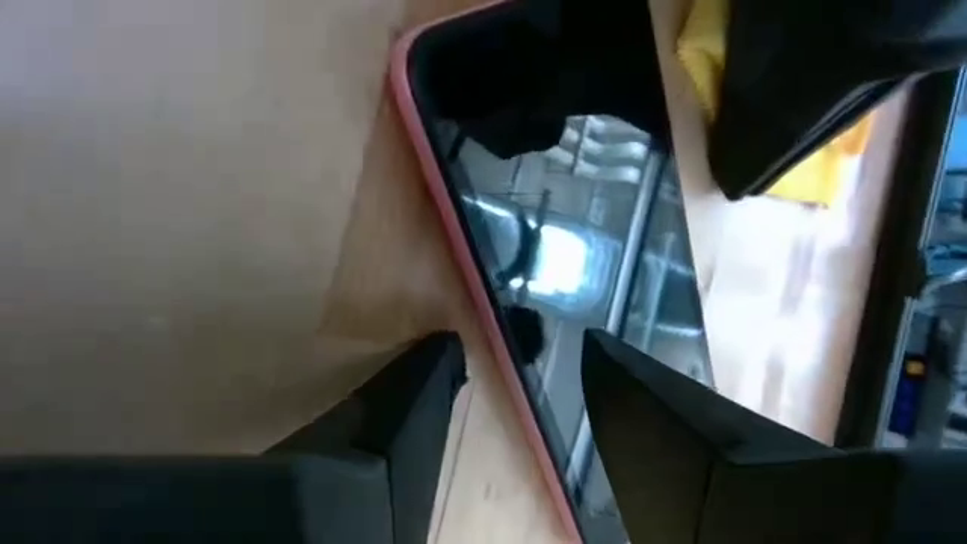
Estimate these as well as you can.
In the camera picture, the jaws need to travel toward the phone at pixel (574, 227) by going up.
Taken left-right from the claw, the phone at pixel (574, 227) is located 1 centimetre right.
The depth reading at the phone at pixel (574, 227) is 12 centimetres.
